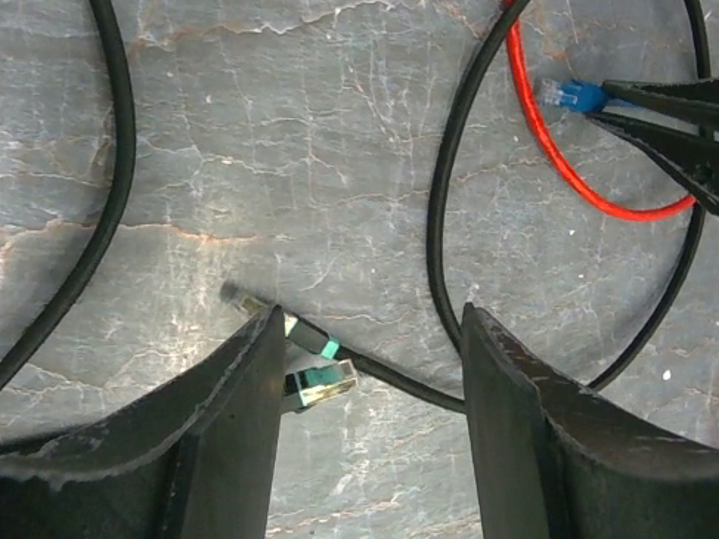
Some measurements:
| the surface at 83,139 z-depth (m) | 0.204 |
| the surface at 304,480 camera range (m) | 0.275 |
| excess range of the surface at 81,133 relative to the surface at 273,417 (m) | 0.075 |
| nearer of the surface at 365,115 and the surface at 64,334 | surface at 64,334 |
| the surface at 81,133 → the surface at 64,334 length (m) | 0.066 |
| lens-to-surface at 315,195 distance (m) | 0.248 |
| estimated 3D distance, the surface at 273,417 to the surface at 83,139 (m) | 0.125 |
